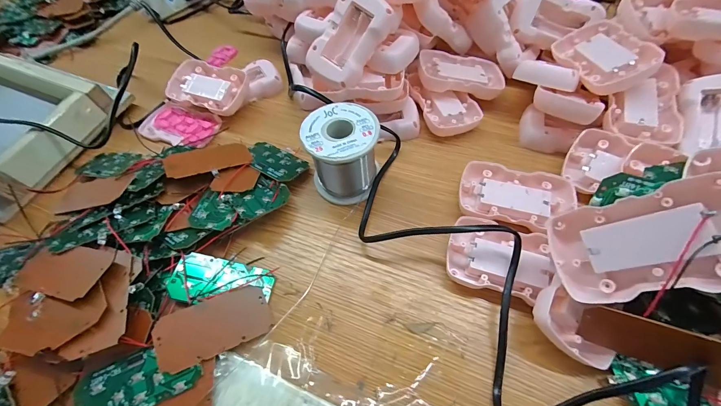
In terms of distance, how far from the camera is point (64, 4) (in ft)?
1.695

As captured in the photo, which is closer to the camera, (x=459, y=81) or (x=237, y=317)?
(x=237, y=317)

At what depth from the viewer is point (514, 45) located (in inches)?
13.09

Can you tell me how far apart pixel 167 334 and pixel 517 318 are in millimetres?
246

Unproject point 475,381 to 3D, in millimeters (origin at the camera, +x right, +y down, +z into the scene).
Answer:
(75, 117, 211)

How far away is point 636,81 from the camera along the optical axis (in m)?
0.276

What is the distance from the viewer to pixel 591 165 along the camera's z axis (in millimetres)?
271

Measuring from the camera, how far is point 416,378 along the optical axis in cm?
21.4

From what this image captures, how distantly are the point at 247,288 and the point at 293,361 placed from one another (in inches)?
2.53

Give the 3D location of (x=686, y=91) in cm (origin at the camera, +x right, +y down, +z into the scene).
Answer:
(27.3, -9.3, 27.1)

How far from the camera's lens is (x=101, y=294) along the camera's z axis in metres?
0.221

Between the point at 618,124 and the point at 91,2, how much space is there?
71.9 centimetres

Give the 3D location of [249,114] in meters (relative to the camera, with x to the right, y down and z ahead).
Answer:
(-0.129, -0.102, 0.372)

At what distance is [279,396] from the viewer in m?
0.209

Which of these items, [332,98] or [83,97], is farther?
[83,97]

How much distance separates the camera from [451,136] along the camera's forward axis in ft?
1.071

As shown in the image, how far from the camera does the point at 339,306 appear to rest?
0.243 metres

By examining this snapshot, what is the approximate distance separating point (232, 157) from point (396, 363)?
23.4 centimetres

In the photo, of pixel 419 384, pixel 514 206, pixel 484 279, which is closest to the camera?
pixel 419 384

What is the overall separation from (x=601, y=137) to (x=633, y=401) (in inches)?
7.71

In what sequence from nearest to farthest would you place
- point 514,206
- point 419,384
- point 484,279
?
1. point 419,384
2. point 484,279
3. point 514,206

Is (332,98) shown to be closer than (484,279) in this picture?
No

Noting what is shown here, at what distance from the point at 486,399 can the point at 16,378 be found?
32.1 cm
